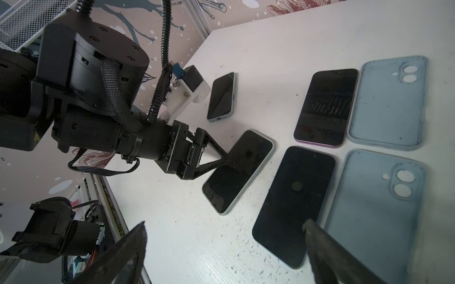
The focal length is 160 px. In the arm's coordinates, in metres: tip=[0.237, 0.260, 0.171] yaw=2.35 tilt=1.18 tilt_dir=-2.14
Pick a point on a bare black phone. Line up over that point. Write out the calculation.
Bare black phone: pixel (293, 204)
Where the gripper would land: (284, 254)
Error right in the image ≈ 0.024 m
Error up in the image ≈ 0.054 m
Image right, in the arm's axes = (cos(yaw), sin(yaw)) = (cos(2.35), sin(2.35)) = (-0.703, 0.711)
Image up, in the arm's axes = (-sin(yaw), cos(yaw)) = (-0.711, -0.703)
Move = error right · image right + error up · image up = 0.024 · (-0.703, 0.711) + 0.054 · (-0.711, -0.703) = (-0.055, -0.021) m
Goal = tip + move = (0.237, 0.260) + (-0.055, -0.021) = (0.182, 0.239) m
Distance to move = √((-0.055)² + (-0.021)²) = 0.059 m
Lined up before moving (within 0.02 m)? 0.059 ≥ 0.02, so no
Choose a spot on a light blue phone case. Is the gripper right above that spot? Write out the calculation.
Light blue phone case: pixel (386, 123)
Where the gripper would land: (284, 254)
Error right in the image ≈ 0.169 m
Error up in the image ≈ 0.137 m
Image right, in the arm's axes = (cos(yaw), sin(yaw)) = (cos(2.35), sin(2.35)) = (-0.703, 0.711)
Image up, in the arm's axes = (-sin(yaw), cos(yaw)) = (-0.711, -0.703)
Move = error right · image right + error up · image up = 0.169 · (-0.703, 0.711) + 0.137 · (-0.711, -0.703) = (-0.216, 0.024) m
Goal = tip + move = (0.237, 0.260) + (-0.216, 0.024) = (0.021, 0.284) m
Distance to move = √((-0.216)² + 0.024²) = 0.217 m
Lined up (within 0.02 m)? 0.217 ≥ 0.02, so no
